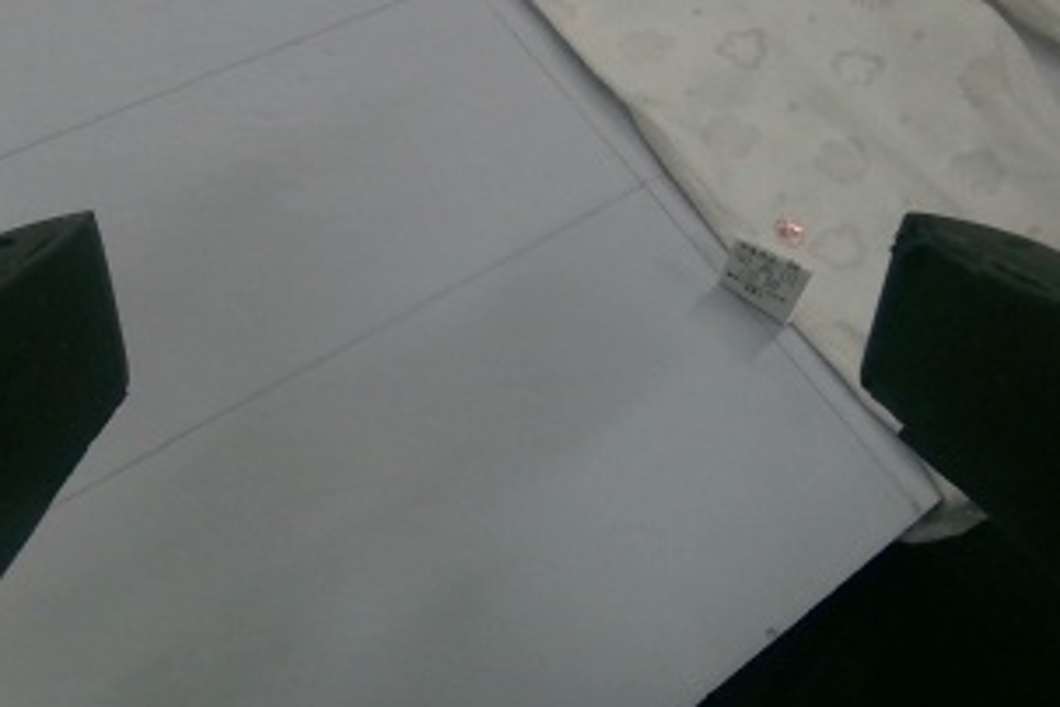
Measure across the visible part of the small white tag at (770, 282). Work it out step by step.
True size ≈ 1.8 cm
Edge pixels: (729, 259), (796, 297)
Size in the image = √((796 - 729)² + (297 - 259)²) = 77 px
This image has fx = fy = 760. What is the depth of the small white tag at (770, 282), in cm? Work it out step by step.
Distance from the camera = focal length × true size / size in the image = 760 × 1.8 / 77 = 17.8 cm
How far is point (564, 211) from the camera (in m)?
0.21
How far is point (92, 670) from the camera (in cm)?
14.8
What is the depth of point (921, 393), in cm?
7.7
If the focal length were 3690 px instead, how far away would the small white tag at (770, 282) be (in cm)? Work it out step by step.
Distance from the camera = focal length × true size / size in the image = 3690 × 1.8 / 77 = 86.3 cm
